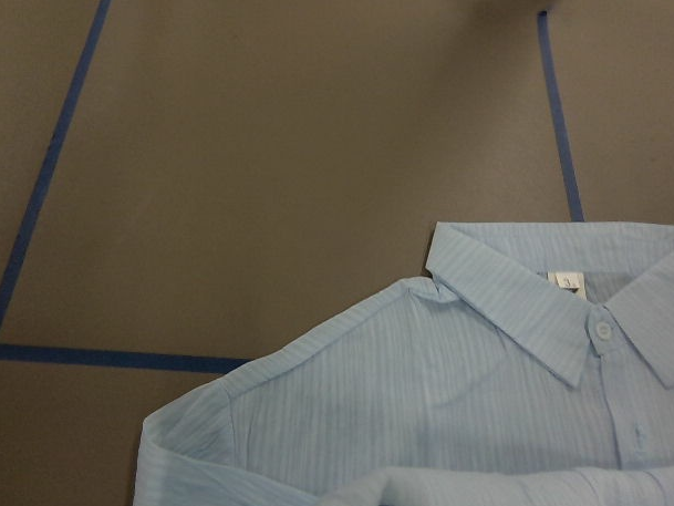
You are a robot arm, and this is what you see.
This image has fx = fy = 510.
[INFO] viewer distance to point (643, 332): 34.8 cm
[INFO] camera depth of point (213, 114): 41.3 cm
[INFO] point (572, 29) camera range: 48.0 cm
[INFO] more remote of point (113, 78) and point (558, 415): point (113, 78)
